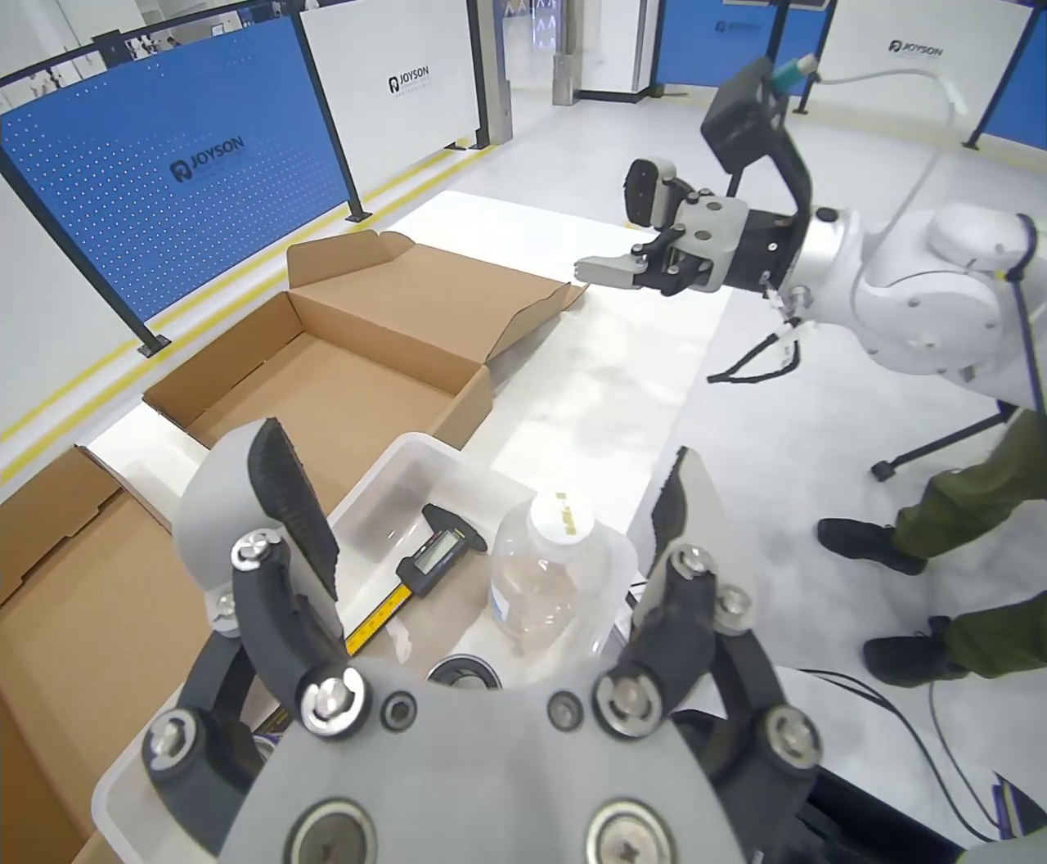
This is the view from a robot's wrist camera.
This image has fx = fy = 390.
will need to grip the white cap at 561,520, how wide is it
Use cm. Answer: Approx. 2.7 cm
